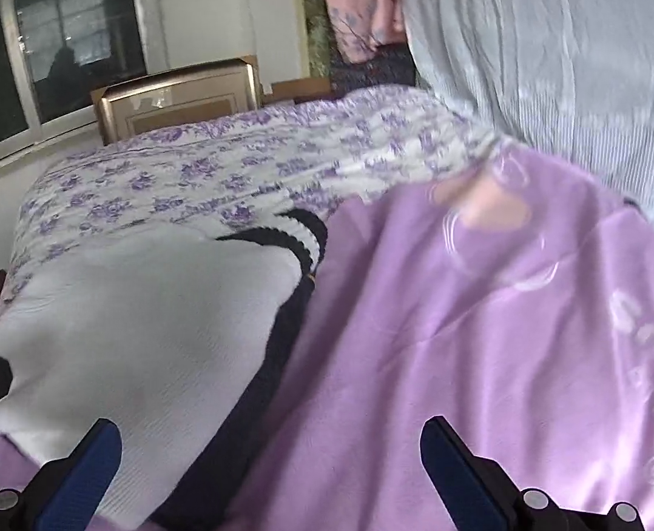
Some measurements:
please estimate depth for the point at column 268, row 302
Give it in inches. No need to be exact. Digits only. 8
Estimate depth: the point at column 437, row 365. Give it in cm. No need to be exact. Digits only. 26
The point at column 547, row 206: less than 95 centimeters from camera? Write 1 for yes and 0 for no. 1
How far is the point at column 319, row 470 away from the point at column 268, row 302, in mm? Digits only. 104
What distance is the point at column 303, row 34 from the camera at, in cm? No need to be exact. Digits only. 139
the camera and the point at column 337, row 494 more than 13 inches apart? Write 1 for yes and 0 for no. 0
